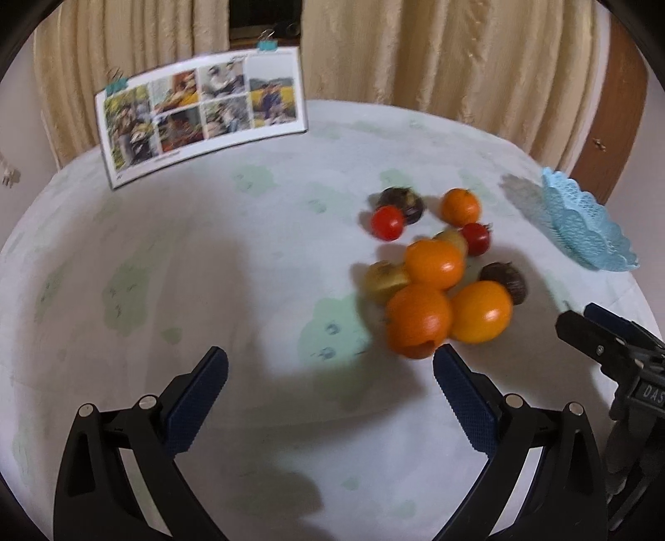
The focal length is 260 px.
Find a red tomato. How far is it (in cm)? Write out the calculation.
Position in the image: (386, 224)
Edges: (387, 205), (387, 240)
Span in the image = 240 - 205 = 35 px
Real span ≈ 2.7 cm
Distance = focal length · real span / span in the image = 260 · 2.7 / 35 = 20.1 cm
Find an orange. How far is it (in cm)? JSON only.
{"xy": [419, 314], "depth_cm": 11.5}
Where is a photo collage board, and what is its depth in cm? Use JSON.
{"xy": [174, 113], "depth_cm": 23.3}
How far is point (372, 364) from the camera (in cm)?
13.2
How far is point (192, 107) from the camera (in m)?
0.241
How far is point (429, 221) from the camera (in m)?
0.219
